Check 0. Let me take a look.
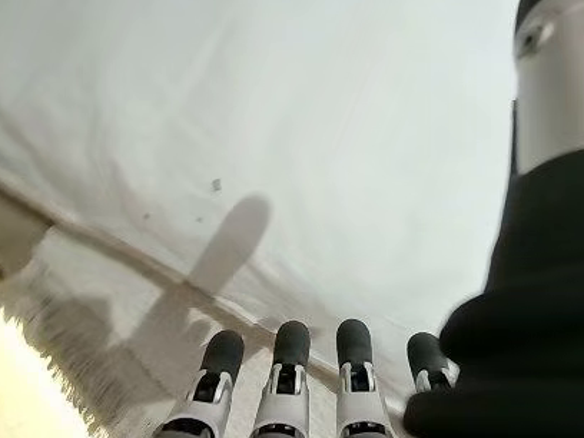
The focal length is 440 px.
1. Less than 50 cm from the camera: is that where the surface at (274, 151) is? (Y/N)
Y.
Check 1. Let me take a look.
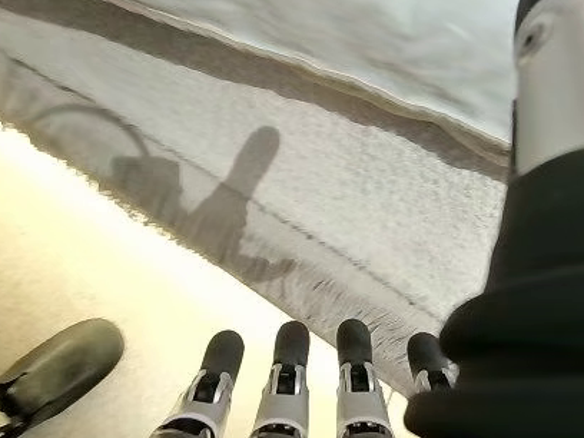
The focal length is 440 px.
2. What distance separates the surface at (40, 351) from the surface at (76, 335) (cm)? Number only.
3.6
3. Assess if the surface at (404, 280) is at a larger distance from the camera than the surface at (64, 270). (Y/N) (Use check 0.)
N.
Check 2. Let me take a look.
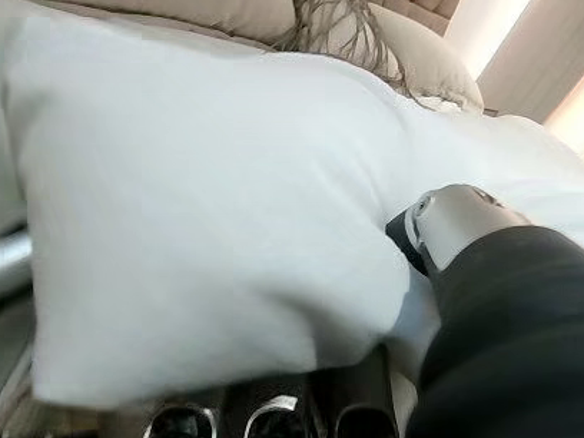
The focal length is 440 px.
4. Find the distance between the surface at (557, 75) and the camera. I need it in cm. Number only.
263.1
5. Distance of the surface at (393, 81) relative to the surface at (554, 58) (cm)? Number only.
190.9
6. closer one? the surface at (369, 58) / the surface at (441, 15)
surface at (369, 58)
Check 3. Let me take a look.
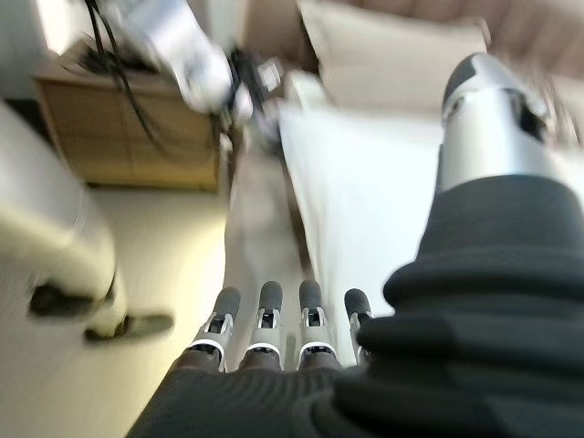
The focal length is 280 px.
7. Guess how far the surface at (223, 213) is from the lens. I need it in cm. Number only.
95.1
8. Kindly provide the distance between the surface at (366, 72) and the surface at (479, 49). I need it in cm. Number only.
44.6
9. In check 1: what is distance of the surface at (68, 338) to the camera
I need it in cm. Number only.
45.6
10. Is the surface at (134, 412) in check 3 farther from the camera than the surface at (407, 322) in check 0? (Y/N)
Y.
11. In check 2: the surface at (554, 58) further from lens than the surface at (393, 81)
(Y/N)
Y.
